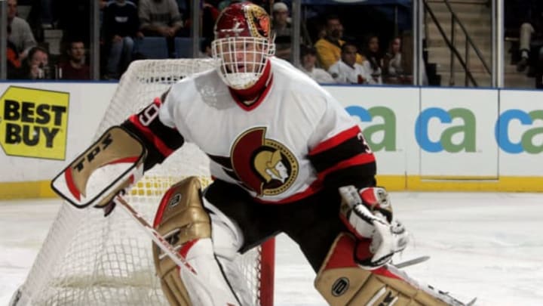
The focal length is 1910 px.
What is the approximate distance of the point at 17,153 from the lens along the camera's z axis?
11.5 m

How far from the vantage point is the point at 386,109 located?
42.1 feet

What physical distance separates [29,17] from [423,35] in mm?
2865

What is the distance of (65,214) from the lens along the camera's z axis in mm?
5806

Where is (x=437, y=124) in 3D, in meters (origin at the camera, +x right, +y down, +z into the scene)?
(1.12, -0.19, 12.93)

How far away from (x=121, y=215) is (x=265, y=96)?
2.11 m

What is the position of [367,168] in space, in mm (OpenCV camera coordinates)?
(228, 36, 4539)

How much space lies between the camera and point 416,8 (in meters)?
13.1

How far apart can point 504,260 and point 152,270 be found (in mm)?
2072

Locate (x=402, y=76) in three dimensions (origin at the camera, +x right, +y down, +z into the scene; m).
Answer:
(0.90, -0.52, 13.09)

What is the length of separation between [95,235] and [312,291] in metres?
0.83

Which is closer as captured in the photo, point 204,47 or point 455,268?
point 455,268

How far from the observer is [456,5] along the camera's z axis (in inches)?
534

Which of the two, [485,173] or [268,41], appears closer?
[268,41]

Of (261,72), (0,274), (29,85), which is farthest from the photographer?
(29,85)

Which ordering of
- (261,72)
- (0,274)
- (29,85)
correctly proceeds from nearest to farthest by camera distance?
(261,72) → (0,274) → (29,85)

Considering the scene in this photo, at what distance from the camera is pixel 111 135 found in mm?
4787

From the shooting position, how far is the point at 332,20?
13039 mm

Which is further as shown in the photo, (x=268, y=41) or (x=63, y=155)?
(x=63, y=155)

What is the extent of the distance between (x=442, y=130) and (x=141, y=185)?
20.5 feet

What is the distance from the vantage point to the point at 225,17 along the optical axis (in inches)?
180

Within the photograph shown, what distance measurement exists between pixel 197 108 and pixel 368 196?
491 mm

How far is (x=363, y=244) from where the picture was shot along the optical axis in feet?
14.4
